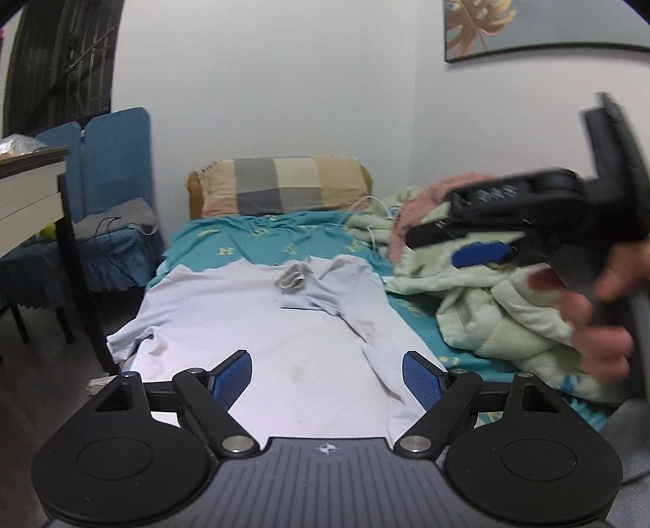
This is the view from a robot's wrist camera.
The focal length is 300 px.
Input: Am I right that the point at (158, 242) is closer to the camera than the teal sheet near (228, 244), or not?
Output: No.
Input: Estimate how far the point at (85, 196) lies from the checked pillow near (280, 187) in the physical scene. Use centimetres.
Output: 98.4
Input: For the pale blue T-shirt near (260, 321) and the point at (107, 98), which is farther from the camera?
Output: point at (107, 98)
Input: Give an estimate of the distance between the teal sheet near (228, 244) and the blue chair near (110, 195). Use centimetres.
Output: 85.2
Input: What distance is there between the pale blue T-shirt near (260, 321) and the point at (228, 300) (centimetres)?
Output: 9.3
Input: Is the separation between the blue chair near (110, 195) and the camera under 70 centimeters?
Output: No.
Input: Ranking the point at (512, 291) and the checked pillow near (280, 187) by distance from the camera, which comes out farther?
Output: checked pillow near (280, 187)
